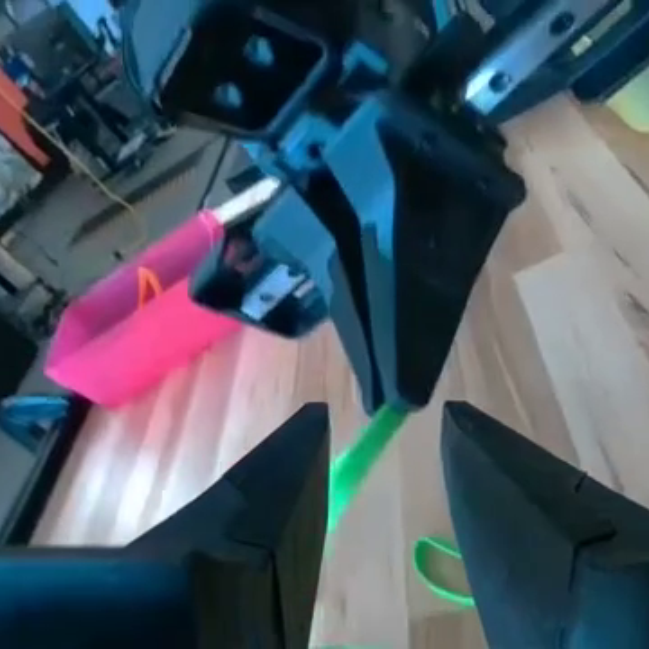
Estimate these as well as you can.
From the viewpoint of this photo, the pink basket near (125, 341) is 19 inches away.
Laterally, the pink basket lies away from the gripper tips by 7 inches to the left.
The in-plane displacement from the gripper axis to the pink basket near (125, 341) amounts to 7 inches to the left and 5 inches down.
